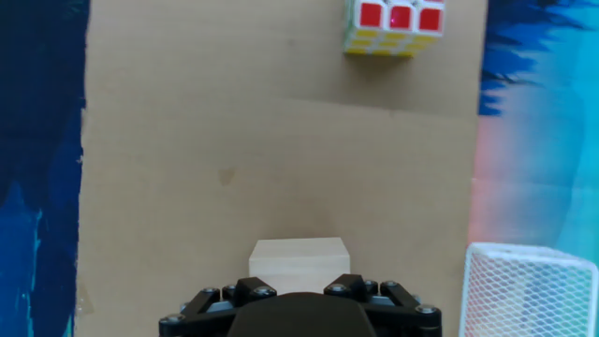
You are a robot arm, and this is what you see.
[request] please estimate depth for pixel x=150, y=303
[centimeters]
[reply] 31.4 cm
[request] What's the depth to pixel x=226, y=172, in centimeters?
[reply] 31.6 cm
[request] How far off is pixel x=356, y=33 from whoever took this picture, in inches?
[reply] 10.7 in
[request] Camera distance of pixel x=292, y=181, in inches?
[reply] 12.5 in
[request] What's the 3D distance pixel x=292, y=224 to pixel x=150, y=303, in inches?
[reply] 4.7 in
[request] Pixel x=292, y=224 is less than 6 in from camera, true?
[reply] no
